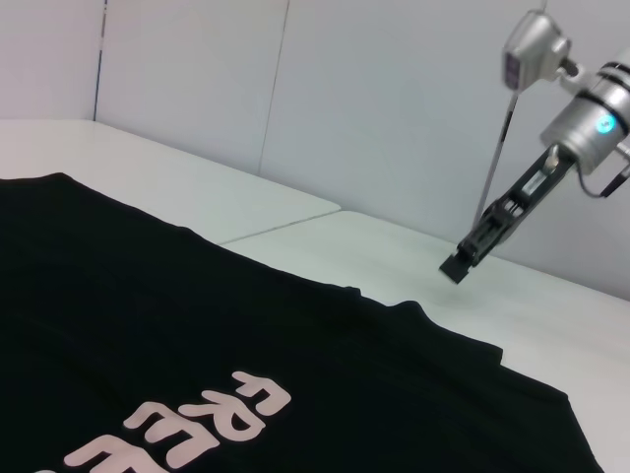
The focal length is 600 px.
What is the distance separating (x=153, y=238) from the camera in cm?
60.5

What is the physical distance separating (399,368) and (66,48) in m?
0.83

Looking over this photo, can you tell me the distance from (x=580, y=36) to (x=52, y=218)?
628mm

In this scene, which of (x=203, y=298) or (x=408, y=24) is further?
(x=408, y=24)

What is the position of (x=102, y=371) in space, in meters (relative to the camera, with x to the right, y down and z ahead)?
(-0.128, 0.081, 0.375)

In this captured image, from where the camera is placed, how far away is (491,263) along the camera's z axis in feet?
2.57

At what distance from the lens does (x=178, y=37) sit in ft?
3.20

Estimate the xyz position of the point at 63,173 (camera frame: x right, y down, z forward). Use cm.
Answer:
(-30.0, -8.1, 74.0)

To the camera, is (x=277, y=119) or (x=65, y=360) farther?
(x=277, y=119)

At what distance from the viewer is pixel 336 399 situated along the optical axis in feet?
1.31

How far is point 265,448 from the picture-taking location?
337 millimetres

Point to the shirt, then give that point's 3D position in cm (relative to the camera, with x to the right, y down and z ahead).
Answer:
[149, 325], at (-11.7, 6.3, 44.0)

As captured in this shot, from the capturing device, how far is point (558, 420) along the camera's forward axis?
1.407 ft

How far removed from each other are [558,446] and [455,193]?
0.47 metres

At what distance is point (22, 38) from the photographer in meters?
0.93

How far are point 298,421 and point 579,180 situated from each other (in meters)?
0.55

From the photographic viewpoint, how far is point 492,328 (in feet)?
1.89

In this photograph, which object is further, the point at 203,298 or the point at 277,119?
the point at 277,119
